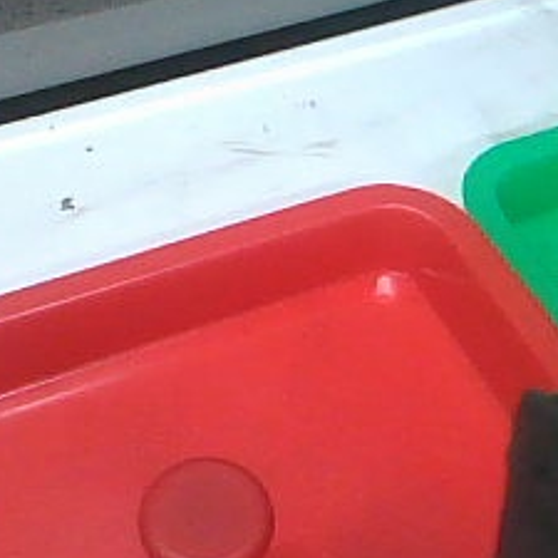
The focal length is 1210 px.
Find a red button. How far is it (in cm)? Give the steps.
Position in the image: (207, 519)
Edge pixels: (140, 523), (274, 523)
Apparent size = 274 - 140 = 134 px
True size ≈ 3.7 cm
Depth = focal length · true size / apparent size = 1210 · 3.7 / 134 = 33.4 cm
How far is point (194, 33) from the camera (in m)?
0.593
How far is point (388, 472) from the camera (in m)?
0.440
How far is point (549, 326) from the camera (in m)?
0.452
